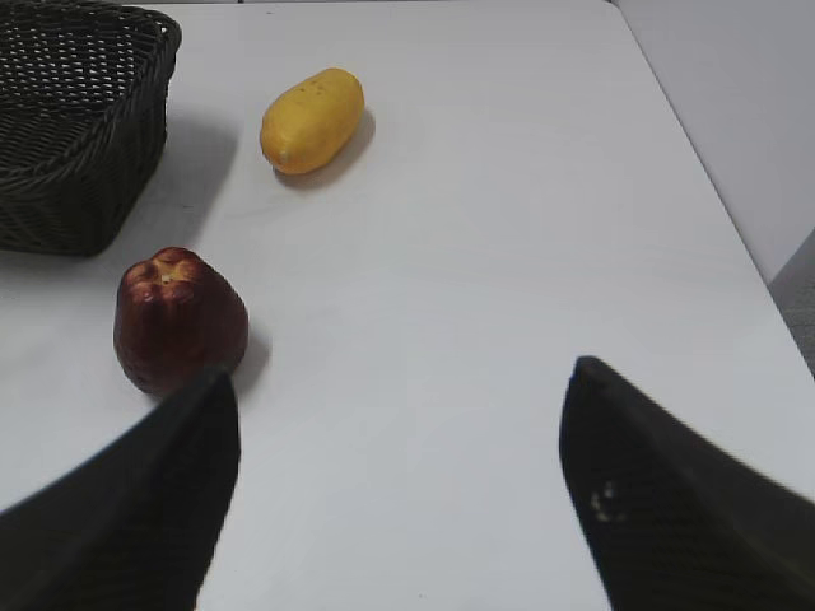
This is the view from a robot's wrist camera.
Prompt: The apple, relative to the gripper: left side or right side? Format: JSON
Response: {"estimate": "left"}

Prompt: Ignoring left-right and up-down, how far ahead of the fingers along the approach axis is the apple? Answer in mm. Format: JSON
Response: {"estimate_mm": 192}

